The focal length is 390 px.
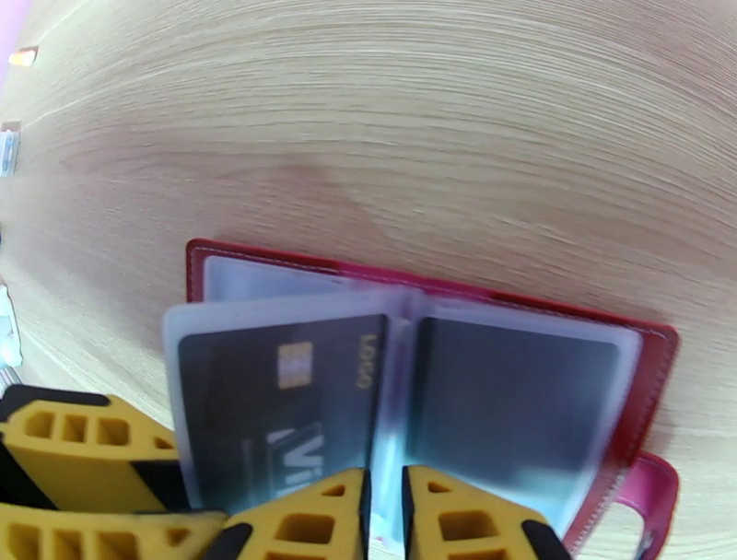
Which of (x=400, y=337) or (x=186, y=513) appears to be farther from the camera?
(x=400, y=337)

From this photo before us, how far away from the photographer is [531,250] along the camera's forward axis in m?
0.093

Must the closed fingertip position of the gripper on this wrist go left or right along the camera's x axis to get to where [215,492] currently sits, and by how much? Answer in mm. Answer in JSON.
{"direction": "left", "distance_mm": 41}

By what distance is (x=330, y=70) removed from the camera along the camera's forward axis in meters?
0.101

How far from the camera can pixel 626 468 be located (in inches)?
3.53

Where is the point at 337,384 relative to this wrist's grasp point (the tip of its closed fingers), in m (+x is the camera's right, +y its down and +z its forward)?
(-0.013, -0.026, 0.003)

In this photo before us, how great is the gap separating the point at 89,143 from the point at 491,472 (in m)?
0.231

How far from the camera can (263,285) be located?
0.394 ft

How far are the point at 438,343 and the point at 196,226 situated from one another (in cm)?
9.3

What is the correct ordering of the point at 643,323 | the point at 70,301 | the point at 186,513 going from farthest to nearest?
1. the point at 70,301
2. the point at 643,323
3. the point at 186,513

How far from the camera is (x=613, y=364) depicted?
0.086 meters

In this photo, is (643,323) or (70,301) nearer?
(643,323)

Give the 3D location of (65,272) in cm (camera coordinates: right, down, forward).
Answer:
(-19.1, -1.0, 17.2)

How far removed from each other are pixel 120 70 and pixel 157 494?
18.5 cm

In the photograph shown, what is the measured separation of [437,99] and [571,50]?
0.041 meters

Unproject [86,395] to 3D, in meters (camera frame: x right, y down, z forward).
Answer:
(-0.082, 0.030, 0.080)

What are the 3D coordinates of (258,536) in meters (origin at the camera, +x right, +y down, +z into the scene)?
(-0.023, 0.046, 0.058)

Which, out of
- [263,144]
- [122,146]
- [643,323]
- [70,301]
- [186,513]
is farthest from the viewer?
[70,301]

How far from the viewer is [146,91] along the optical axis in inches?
4.98

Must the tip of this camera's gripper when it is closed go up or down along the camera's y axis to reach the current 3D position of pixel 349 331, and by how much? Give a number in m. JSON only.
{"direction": "up", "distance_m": 0.039}

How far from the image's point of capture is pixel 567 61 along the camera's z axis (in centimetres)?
7.9

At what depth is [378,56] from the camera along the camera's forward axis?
95 millimetres

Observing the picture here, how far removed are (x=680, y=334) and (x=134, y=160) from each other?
20.8 cm

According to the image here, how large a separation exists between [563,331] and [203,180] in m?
0.123

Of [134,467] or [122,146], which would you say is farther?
[122,146]

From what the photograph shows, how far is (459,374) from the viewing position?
98 mm

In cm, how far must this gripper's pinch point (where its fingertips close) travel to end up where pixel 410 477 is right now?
1.2
